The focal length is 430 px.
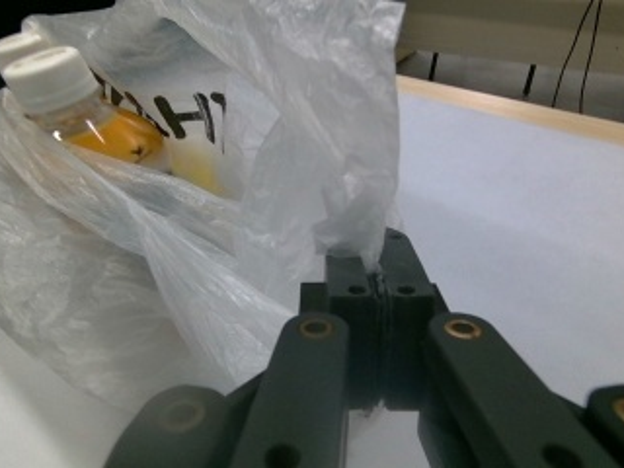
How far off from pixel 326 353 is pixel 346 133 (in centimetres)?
5.7

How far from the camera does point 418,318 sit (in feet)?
0.26

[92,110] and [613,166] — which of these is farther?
[613,166]

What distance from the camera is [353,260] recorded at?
0.10 metres

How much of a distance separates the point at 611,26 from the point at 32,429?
151.0 cm

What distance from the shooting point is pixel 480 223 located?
28.8cm

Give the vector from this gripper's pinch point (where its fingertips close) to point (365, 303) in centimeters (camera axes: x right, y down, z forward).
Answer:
(-0.2, 0.7, -3.2)

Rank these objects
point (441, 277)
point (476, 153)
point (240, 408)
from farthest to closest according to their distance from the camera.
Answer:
point (476, 153) → point (441, 277) → point (240, 408)

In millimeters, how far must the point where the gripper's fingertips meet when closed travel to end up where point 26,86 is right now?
137

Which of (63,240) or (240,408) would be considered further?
(63,240)

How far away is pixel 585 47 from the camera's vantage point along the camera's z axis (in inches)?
47.62

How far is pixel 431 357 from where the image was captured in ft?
0.22

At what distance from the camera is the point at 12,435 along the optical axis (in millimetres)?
243

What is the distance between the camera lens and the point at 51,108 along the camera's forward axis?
166mm

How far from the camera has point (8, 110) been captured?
6.78 inches

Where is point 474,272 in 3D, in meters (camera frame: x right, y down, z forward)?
(0.101, 0.024, 0.259)

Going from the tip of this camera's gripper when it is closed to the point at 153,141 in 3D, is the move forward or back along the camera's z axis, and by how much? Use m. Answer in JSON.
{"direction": "forward", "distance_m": 0.071}

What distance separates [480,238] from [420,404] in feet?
0.73

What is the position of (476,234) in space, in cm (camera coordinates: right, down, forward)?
(11.1, 0.1, 28.2)

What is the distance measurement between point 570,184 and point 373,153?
263mm

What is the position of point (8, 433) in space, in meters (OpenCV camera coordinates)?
(-0.171, 0.113, 0.244)

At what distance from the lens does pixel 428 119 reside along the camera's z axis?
1.311ft

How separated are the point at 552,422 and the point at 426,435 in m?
0.03

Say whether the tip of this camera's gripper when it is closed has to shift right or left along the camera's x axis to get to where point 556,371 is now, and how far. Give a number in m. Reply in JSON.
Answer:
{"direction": "right", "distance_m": 0.109}

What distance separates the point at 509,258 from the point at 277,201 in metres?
0.19

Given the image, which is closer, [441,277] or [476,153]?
[441,277]

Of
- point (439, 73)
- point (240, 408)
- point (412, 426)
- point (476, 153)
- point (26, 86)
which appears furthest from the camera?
point (439, 73)
